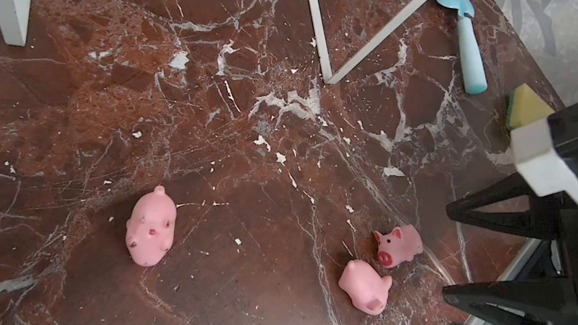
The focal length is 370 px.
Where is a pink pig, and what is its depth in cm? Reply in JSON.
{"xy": [150, 225], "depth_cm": 24.2}
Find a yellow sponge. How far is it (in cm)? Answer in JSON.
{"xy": [526, 108], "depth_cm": 49.9}
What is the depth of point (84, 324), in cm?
23.7
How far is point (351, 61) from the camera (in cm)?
35.6
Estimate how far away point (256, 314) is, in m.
0.283
